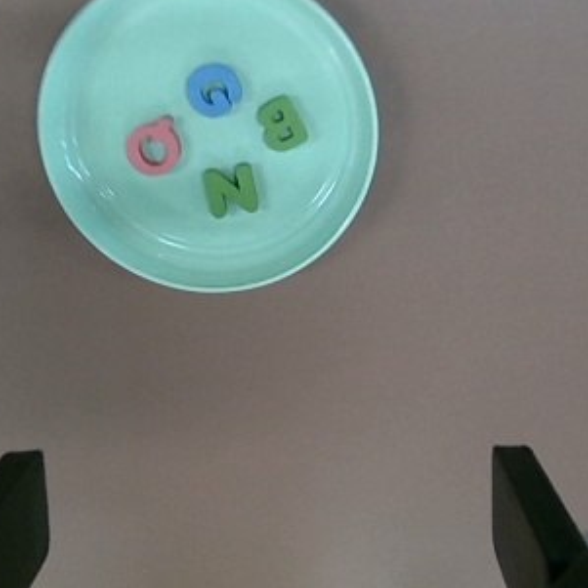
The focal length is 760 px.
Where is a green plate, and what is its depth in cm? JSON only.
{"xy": [208, 124], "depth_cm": 45.9}
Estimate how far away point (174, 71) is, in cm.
44.9
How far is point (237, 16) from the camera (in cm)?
43.9
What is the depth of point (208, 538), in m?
0.55
